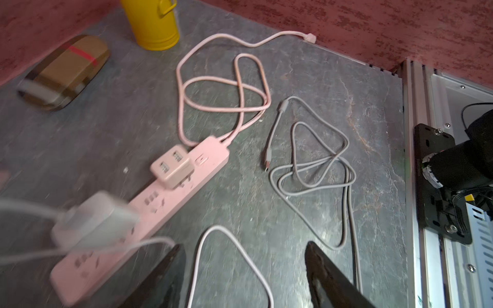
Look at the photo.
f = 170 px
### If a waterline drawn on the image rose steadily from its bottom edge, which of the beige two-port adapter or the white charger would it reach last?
the beige two-port adapter

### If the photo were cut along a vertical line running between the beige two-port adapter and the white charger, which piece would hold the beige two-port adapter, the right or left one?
right

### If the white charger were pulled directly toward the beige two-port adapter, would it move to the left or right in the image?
right

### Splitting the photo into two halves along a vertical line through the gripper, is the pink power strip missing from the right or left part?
right

